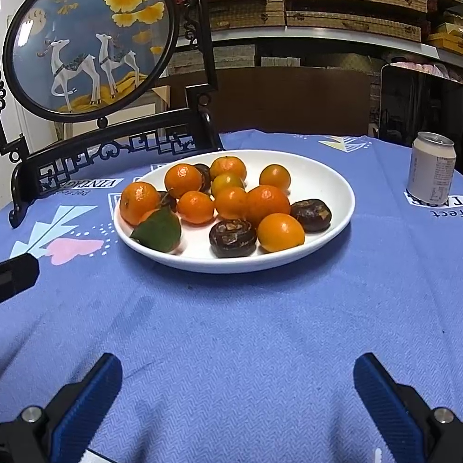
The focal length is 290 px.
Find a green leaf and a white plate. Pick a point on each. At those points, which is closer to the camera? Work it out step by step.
Green leaf: pixel (158, 231), depth ≈ 23.3 cm
White plate: pixel (335, 195), depth ≈ 29.7 cm
Compare the depths: 23.3 < 29.7
Answer: green leaf
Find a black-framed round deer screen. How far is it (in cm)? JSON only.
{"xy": [92, 47], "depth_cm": 30.6}
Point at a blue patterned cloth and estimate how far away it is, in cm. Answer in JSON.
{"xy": [260, 313], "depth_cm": 20.9}
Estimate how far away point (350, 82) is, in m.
0.836
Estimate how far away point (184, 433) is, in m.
0.145
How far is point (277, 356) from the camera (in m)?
0.180
